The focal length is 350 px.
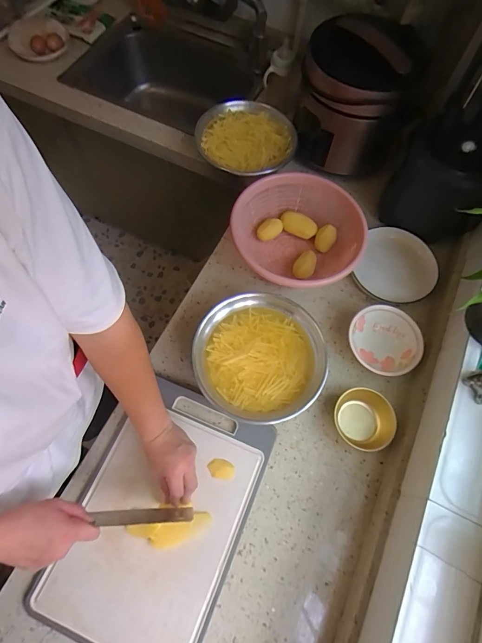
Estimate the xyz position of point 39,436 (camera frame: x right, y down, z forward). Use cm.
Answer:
(-22.1, 12.5, 38.9)

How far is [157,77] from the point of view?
128.7 centimetres

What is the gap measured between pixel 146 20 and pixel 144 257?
2.841ft

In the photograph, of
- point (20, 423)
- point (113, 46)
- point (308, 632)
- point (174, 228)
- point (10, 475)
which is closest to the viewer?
point (20, 423)

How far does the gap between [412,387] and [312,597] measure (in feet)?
1.381

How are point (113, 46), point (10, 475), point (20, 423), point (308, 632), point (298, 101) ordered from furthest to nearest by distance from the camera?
point (113, 46) → point (298, 101) → point (308, 632) → point (10, 475) → point (20, 423)

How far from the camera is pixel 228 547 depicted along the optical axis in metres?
0.612

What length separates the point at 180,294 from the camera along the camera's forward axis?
160.0cm

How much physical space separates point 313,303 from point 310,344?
131 mm

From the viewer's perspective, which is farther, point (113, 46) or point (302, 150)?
point (113, 46)

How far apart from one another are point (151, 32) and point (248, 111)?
1.895 feet

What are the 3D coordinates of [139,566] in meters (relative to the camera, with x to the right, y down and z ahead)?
(-0.173, 0.416, 0.604)

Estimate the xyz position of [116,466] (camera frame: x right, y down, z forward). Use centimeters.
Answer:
(-22.7, 26.5, 64.8)

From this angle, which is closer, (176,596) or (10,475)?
(10,475)

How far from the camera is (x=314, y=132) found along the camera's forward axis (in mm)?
861

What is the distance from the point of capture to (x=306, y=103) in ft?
2.721

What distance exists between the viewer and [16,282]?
11.39 inches

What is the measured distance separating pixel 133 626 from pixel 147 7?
153.3cm

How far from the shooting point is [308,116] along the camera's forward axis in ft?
2.739

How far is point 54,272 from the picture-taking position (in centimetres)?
32.5

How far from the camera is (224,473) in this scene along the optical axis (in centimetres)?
65.7

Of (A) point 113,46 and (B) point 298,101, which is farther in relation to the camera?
(A) point 113,46

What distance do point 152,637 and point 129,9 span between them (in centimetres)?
161.9
